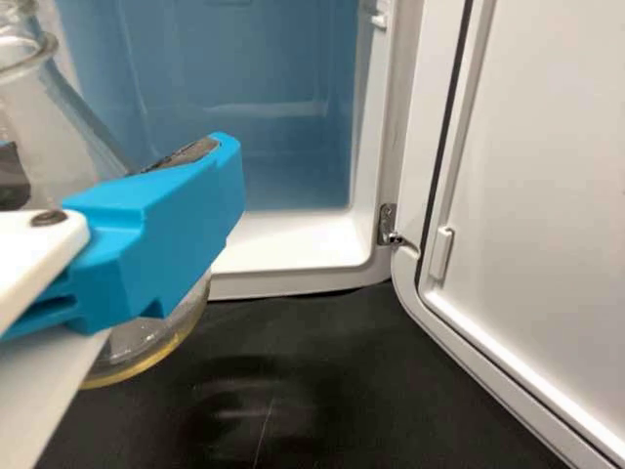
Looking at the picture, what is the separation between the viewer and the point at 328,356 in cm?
28.0

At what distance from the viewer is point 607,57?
0.154 meters

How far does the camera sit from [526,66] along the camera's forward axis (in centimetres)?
18.2

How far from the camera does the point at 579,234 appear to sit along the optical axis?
7.10 inches

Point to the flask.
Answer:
(147, 337)

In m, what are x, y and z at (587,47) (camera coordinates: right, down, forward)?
(0.103, -0.070, 0.159)

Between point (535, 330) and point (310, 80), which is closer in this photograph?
point (535, 330)

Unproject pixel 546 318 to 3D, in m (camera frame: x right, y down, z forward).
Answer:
(0.114, 0.040, 0.206)

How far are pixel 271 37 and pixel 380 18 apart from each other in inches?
7.87

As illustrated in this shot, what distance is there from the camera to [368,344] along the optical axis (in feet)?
0.941

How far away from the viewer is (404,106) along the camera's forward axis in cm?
25.1

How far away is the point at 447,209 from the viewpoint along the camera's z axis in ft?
0.799

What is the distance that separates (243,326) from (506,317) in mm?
170

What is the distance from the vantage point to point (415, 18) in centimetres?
22.7

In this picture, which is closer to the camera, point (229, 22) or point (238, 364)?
point (238, 364)

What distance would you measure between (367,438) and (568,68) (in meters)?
0.200

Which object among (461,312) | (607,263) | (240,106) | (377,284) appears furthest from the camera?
(240,106)

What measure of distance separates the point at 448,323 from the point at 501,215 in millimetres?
85
